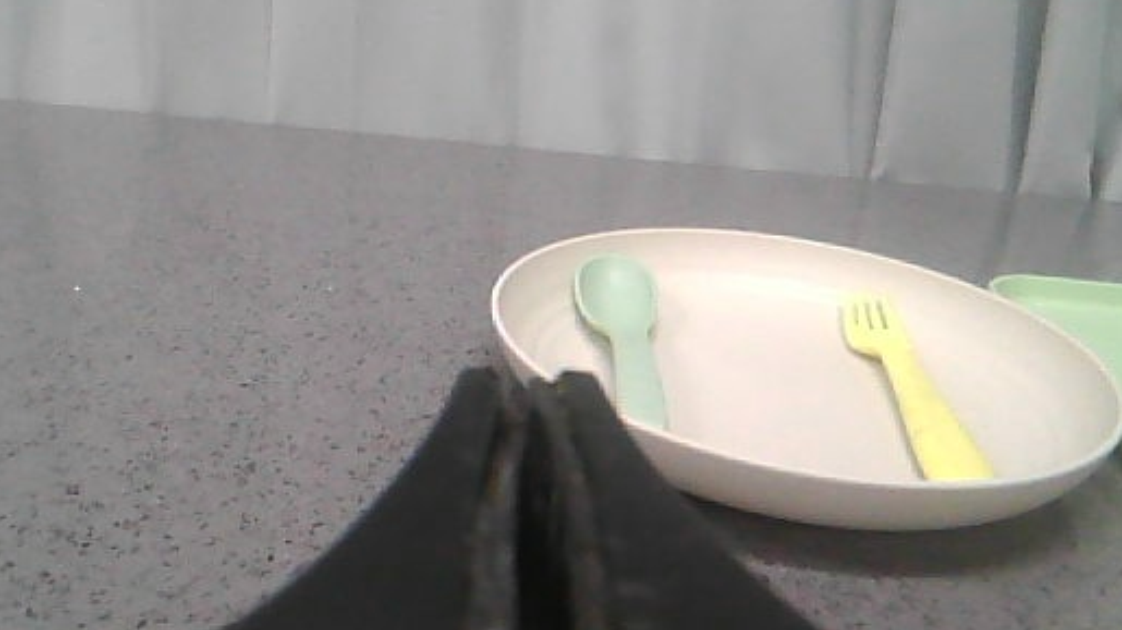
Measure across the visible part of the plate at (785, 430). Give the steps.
Physical span ≈ 20.5 cm
Opposite edges: (494, 318), (1115, 443)
Span in pixels = √((1115 - 494)² + (443 - 318)²) = 633 px
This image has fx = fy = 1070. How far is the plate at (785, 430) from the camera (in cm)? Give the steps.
Distance from the camera = focal length · physical span / span in pixels = 1070 · 20.5 / 633 = 34.7 cm
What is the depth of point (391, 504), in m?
0.089
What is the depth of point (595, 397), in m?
0.115
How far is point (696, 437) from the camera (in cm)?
36.9
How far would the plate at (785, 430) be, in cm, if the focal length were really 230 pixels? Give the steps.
Distance from the camera = focal length · physical span / span in pixels = 230 · 20.5 / 633 = 7.4 cm
